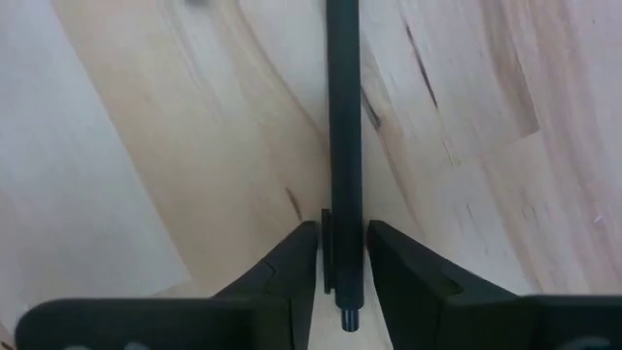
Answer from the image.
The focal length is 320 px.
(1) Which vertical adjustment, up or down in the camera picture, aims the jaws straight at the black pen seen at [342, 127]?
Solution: up
